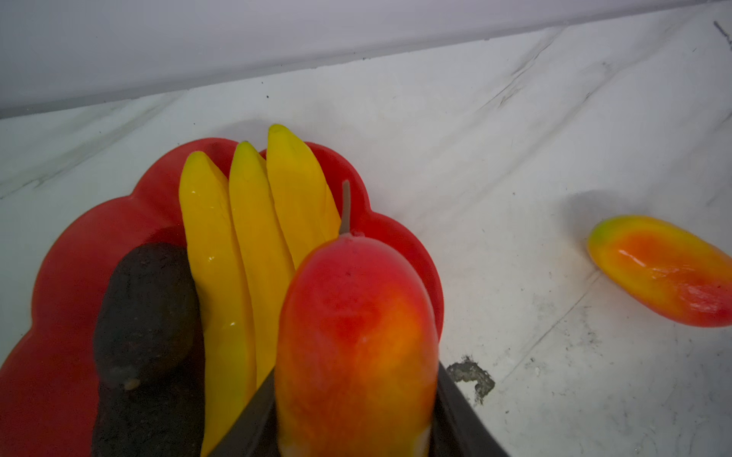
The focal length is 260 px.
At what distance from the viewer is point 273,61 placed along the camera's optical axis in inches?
11.05

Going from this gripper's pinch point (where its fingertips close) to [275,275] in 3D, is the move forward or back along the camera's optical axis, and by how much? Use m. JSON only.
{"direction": "forward", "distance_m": 0.064}

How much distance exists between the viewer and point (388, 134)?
9.13 inches

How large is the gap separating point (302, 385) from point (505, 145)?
0.236m

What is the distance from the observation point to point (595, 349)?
0.177 metres

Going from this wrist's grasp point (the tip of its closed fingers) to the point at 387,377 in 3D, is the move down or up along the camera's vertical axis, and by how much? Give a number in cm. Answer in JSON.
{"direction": "up", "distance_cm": 1.7}

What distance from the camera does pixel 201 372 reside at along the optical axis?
0.156 meters

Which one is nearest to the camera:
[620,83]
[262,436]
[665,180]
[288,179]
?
[262,436]

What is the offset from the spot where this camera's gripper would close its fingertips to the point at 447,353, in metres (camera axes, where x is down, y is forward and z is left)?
(0.034, 0.087, -0.062)

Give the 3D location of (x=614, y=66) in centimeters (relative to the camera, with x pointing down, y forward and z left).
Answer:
(-13.8, 23.9, -23.7)

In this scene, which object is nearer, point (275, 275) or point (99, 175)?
point (275, 275)

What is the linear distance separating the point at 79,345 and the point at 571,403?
32.2 centimetres

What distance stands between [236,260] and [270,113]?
14.7cm

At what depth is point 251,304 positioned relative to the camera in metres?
0.161

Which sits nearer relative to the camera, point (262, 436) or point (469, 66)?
point (262, 436)

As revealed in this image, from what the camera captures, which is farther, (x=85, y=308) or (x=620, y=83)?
(x=620, y=83)

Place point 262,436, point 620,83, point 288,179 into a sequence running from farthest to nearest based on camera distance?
point 620,83
point 288,179
point 262,436

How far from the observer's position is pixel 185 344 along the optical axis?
0.145m

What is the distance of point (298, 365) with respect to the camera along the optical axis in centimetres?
6.3

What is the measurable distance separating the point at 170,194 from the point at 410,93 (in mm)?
214

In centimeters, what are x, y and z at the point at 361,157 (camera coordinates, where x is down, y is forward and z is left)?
(-5.6, 22.7, -0.1)

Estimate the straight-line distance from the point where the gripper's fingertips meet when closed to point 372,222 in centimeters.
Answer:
8.4

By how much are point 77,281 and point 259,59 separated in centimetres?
24.3

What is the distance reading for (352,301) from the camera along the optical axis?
64 mm

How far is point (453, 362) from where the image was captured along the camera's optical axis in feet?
0.587

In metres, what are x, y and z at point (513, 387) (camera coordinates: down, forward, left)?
(0.102, 0.173, -0.103)

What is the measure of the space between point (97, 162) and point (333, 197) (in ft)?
0.790
